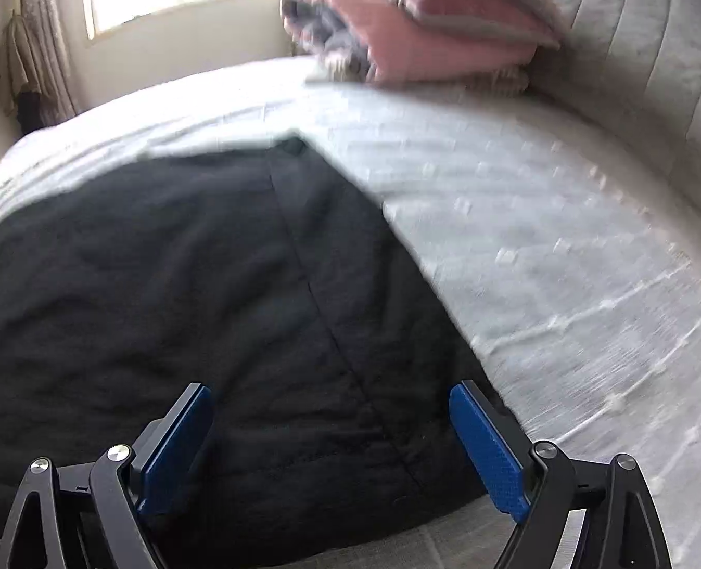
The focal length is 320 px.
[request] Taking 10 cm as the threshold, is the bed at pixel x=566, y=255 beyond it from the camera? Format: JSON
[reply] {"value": true}
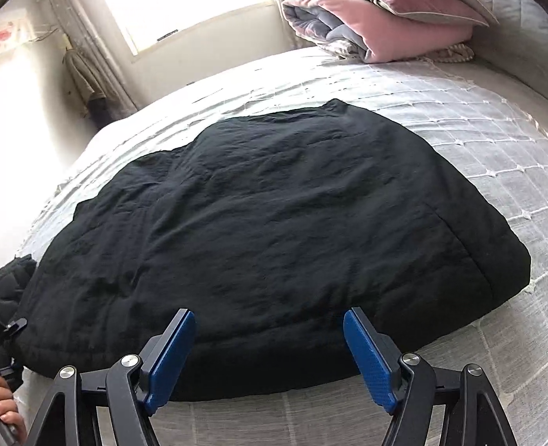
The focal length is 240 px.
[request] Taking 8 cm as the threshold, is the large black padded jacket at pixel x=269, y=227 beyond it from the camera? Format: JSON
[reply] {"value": true}
